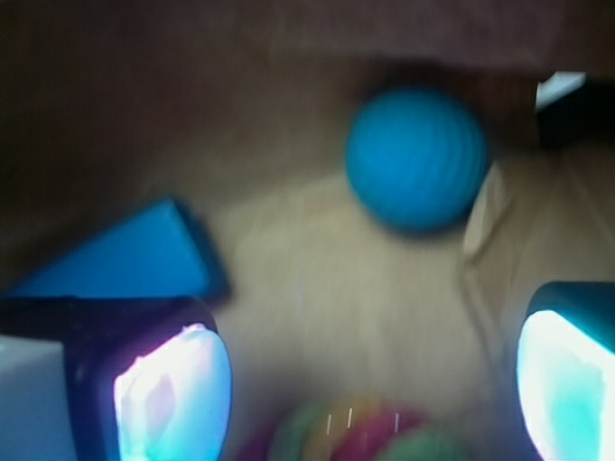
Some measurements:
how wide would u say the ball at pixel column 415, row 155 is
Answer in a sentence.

My estimate is 3.6 centimetres.

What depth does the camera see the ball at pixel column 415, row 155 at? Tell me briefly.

9.3 centimetres from the camera.

